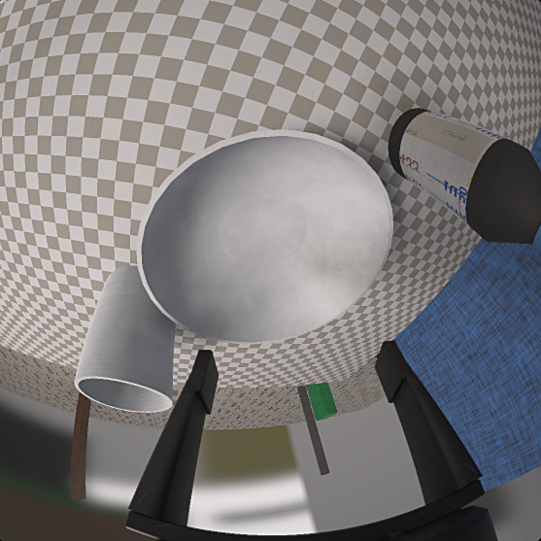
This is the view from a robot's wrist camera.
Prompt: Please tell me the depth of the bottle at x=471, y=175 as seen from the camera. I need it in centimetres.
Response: 8.4 cm

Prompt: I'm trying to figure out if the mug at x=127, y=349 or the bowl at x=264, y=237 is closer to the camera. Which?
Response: the mug

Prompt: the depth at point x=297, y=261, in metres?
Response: 0.202 m

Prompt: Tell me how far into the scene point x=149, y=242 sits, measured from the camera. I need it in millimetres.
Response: 125 mm

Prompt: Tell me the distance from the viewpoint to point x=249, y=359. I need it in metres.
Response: 0.314 m

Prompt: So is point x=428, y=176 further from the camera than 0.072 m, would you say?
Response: yes

